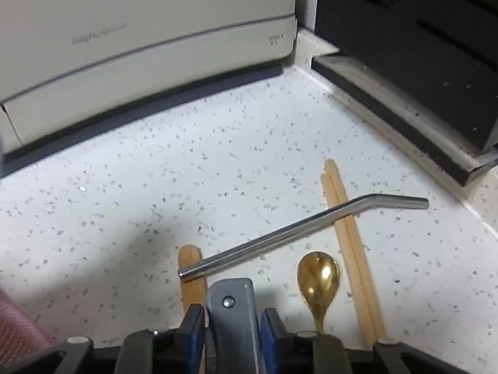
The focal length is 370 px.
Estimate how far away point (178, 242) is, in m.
0.237
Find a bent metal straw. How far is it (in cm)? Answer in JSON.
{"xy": [290, 232], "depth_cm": 23.5}
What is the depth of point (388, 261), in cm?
22.2
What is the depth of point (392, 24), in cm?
19.7
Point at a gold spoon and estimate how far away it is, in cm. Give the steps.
Location: (318, 277)
Endpoints: (302, 297), (339, 284)
Size in pixels = √((339 - 302)² + (297 - 284)²) = 39 px
Real size ≈ 2.2 cm
Depth = focal length · real size / size in pixels = 370 · 2.2 / 39 = 20.9 cm
